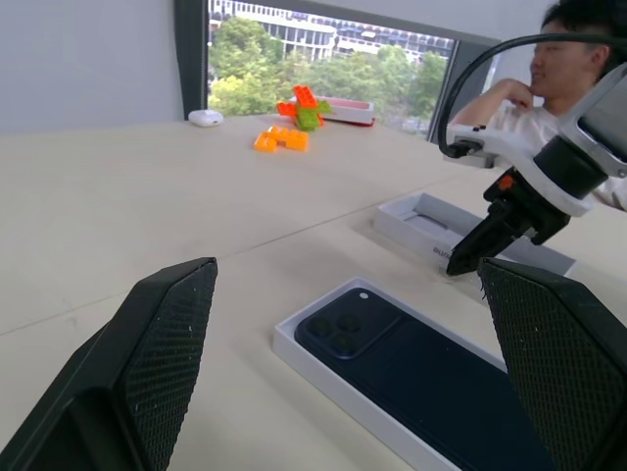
Let me know the depth of the spot at pixel (320, 108). Measure in millimetres.
=> Estimated at 698 mm.
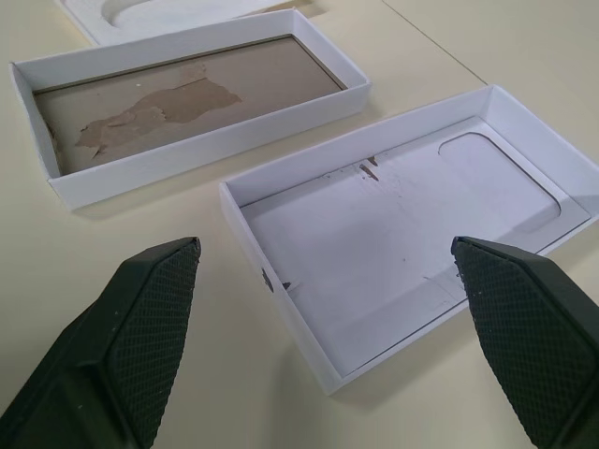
Let me know the depth of the spot at pixel (217, 197). Measure in millimetres.
=> Estimated at 186 mm.
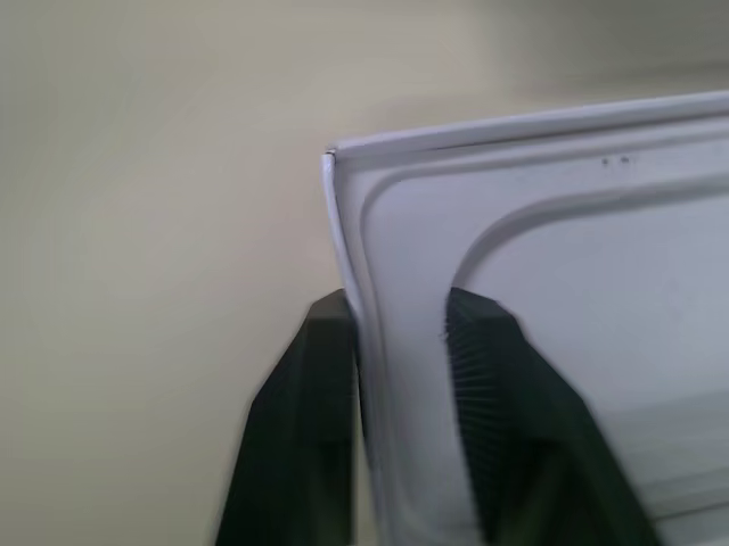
Let me know the depth of the spot at pixel (589, 113). Measure in millimetres.
=> Estimated at 108 mm.
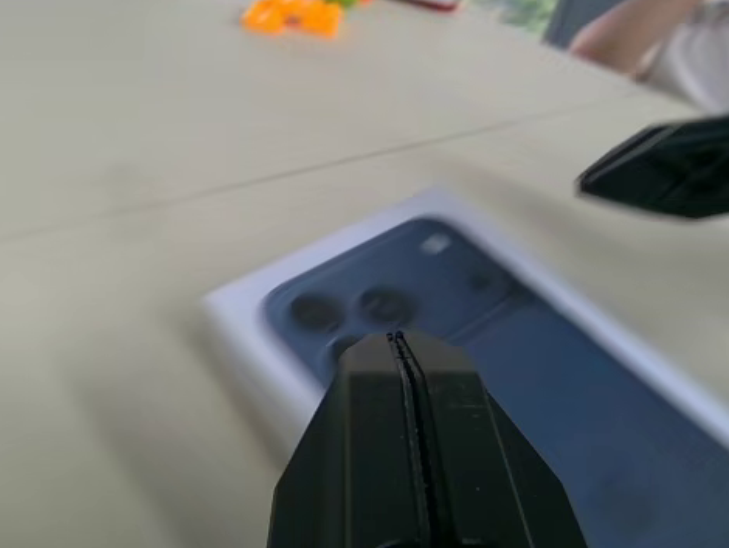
Let me know the depth of the spot at pixel (329, 426). Measure in millimetres.
=> Estimated at 71 mm.
